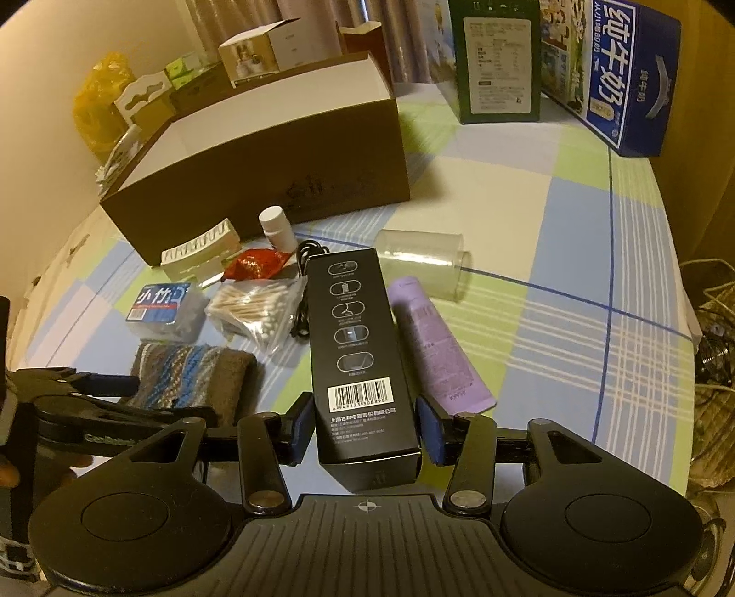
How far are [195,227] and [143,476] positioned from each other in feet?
1.152

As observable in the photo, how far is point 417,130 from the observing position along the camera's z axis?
0.442 m

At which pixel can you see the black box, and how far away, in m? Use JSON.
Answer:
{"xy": [359, 348], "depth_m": 0.146}

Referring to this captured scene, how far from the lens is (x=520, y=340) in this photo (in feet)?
0.778

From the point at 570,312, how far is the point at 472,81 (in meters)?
0.345

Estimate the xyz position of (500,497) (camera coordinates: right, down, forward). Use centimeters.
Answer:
(7.7, 10.4, 16.7)

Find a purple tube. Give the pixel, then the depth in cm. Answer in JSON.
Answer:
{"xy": [437, 348], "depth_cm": 22.7}

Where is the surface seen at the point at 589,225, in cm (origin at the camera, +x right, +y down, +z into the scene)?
(22.2, -9.2, 28.4)

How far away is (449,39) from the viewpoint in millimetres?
335

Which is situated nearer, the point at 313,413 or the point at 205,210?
the point at 313,413

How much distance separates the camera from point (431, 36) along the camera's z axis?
440mm

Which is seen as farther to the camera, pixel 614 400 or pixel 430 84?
pixel 430 84

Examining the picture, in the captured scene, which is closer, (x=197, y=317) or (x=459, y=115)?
(x=197, y=317)

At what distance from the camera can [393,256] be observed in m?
0.277

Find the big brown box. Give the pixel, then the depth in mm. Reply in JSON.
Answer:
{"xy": [257, 183], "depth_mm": 311}

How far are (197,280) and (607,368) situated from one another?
1.288ft

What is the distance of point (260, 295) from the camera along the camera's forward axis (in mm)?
280

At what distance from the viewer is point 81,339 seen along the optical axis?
0.338m

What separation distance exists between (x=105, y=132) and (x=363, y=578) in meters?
1.827

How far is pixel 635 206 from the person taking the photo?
28.5 cm
